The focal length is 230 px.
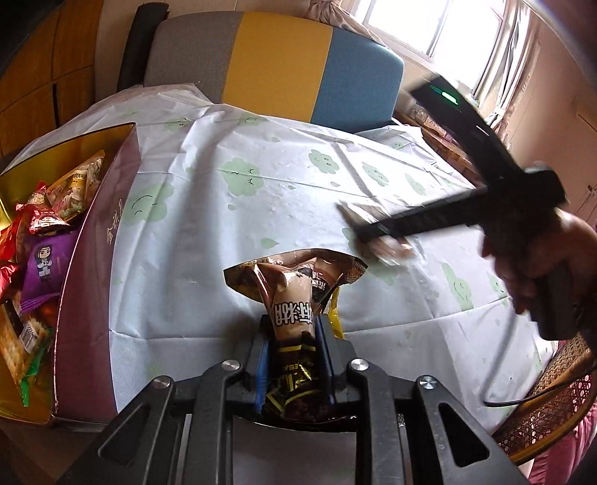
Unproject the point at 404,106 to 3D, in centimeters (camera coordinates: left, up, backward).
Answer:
(-69.0, 95.2, -106.2)

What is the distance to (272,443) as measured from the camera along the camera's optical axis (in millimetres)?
90

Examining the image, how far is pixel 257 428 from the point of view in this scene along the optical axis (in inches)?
3.71

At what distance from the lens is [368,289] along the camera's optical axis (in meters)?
0.171

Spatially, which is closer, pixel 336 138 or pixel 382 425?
pixel 382 425

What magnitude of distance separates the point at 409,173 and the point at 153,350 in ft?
1.535

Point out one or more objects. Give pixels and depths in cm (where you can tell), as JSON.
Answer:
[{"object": "maroon gift box", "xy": [93, 261]}, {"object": "brown snack packet", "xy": [295, 299], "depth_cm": 10.3}]

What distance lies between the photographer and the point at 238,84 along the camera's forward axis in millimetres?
685

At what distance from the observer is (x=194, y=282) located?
0.454 feet

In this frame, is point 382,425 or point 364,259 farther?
point 364,259

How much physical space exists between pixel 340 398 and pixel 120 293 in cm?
14.2

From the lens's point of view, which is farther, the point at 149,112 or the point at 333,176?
the point at 149,112

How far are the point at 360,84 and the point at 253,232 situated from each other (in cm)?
96.5

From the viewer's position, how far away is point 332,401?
6.2 cm

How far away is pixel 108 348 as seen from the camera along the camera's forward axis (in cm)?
9.3

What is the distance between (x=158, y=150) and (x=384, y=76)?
100.8 centimetres

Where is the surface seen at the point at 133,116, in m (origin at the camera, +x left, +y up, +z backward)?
(0.307, 0.277, -0.294)

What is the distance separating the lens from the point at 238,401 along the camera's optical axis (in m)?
0.062
